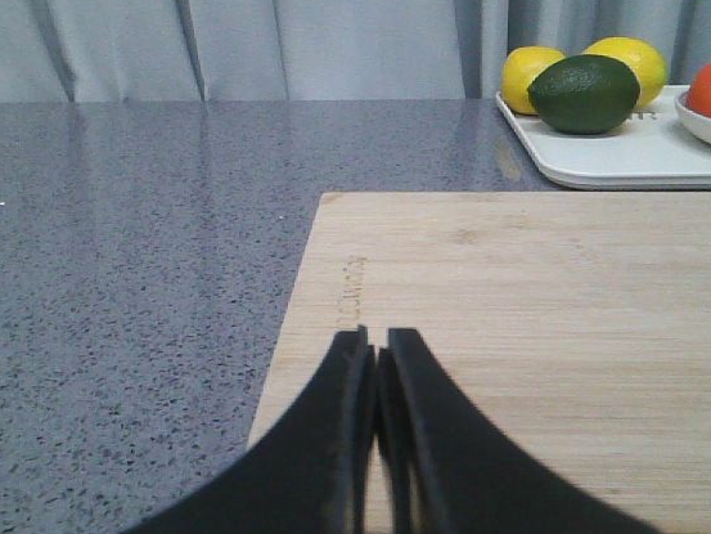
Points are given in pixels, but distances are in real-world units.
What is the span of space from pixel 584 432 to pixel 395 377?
11.5cm

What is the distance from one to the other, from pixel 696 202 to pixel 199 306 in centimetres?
27.7

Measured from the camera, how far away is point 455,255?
0.994ft

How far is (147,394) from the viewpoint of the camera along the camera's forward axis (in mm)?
244

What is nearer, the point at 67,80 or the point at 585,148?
the point at 585,148

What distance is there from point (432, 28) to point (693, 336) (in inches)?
18.91

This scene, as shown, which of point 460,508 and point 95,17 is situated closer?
point 460,508

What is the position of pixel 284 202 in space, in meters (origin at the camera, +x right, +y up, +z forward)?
(-0.046, 0.042, 0.413)

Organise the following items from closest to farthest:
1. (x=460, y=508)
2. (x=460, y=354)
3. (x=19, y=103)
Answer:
1. (x=460, y=508)
2. (x=460, y=354)
3. (x=19, y=103)

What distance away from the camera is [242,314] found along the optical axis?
0.291 metres

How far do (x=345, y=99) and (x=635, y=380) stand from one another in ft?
1.678

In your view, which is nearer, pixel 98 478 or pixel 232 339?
pixel 98 478

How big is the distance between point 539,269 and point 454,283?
42mm

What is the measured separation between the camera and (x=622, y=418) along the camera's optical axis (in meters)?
0.201

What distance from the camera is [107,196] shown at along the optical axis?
43.0 centimetres

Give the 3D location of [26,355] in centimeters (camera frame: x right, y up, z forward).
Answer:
(-13.6, -3.6, 27.0)

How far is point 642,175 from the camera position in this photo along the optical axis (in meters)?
0.402

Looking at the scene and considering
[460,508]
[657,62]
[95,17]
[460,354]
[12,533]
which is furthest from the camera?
[95,17]

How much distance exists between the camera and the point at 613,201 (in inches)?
14.12

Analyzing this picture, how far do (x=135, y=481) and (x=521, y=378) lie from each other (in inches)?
5.11

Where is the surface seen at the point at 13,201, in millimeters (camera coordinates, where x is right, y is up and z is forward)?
(-227, 44, 427)

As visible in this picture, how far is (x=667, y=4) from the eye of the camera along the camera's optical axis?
0.625 metres

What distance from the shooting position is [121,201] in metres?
0.423
